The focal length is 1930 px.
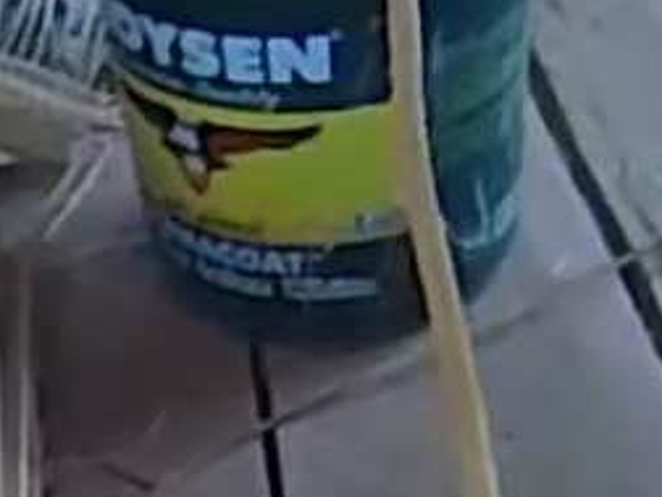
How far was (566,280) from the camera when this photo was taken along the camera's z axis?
1354 mm

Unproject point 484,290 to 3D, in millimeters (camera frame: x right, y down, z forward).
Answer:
(104, 28, 1316)

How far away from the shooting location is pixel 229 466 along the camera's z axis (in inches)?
47.11

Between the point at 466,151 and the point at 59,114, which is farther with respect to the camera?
the point at 59,114

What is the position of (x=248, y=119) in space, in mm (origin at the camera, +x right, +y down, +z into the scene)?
(-52, -80, 1197)

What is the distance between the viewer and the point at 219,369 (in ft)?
4.184

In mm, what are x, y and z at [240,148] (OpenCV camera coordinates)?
(-57, -63, 1215)

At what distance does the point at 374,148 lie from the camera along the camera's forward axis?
47.24 inches

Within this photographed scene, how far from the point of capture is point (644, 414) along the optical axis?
4.013 ft

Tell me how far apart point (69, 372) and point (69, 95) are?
0.883 ft

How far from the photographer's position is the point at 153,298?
4.345 ft

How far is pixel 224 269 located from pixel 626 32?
520mm

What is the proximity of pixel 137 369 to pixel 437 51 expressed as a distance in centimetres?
29.4

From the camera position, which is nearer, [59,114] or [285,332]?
[285,332]

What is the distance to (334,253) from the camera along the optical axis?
124.8cm

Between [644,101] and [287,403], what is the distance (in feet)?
1.576

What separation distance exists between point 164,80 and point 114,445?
234 mm

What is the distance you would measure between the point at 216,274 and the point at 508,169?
20.7 cm

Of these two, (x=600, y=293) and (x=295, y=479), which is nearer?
(x=295, y=479)

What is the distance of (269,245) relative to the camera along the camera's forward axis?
49.29 inches

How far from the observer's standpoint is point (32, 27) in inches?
57.05
